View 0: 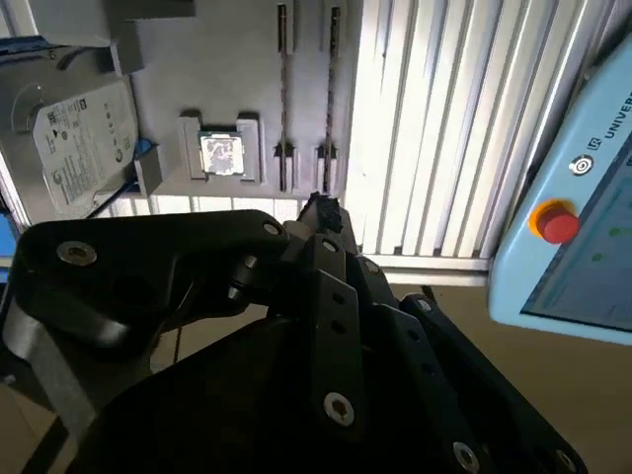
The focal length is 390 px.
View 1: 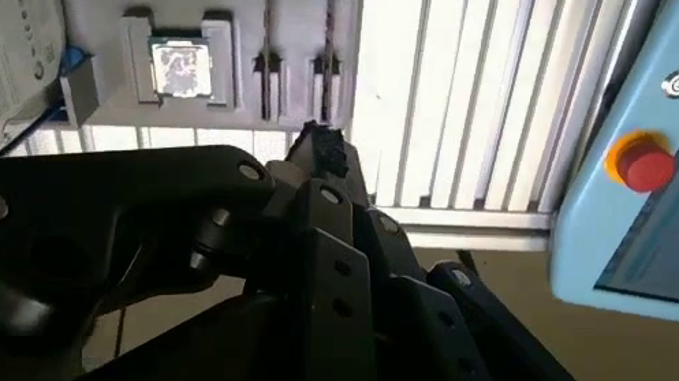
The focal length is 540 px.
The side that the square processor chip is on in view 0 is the left.
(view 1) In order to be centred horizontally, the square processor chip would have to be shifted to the right.
